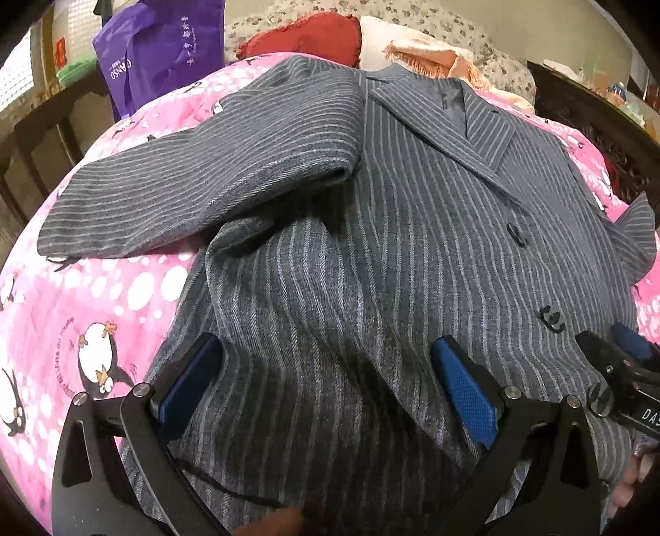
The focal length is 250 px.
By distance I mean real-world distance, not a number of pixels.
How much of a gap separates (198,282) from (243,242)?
30mm

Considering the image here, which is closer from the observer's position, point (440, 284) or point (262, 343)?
point (262, 343)

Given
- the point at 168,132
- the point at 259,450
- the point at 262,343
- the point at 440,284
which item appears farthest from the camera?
the point at 168,132

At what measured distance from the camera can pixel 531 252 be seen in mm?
137

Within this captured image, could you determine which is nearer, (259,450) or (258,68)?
(259,450)

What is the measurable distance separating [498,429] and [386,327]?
57 mm

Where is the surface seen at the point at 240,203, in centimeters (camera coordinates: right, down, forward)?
(-3.8, -2.9, 10.4)

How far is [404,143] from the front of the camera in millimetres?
200

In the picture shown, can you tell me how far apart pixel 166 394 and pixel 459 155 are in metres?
0.25

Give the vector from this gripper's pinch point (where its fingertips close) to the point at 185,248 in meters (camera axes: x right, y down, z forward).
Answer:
(-0.084, -0.047, 0.004)

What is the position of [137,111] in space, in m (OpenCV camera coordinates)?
(-0.296, -0.248, 0.255)

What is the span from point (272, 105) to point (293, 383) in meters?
0.19

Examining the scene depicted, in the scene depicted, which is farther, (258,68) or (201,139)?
(258,68)

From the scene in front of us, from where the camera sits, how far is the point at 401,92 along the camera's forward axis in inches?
8.71

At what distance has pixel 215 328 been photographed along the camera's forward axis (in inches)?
4.01

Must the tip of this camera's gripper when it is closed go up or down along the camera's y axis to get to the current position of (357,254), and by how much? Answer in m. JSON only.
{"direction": "up", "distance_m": 0.043}

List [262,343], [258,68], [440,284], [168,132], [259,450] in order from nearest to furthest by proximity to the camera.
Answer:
1. [259,450]
2. [262,343]
3. [440,284]
4. [168,132]
5. [258,68]

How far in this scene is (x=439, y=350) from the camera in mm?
97

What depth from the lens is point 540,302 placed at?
0.358ft

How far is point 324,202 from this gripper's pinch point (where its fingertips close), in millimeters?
76

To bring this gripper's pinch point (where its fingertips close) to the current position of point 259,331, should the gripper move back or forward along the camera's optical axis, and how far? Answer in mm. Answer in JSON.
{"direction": "back", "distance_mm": 36}

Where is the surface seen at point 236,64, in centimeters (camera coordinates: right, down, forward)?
(-13.2, -30.1, 26.3)

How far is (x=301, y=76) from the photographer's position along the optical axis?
0.672 ft

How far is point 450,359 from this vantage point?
0.290 ft

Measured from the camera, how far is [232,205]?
10.5cm

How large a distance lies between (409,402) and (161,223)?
154 millimetres

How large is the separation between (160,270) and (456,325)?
0.16m
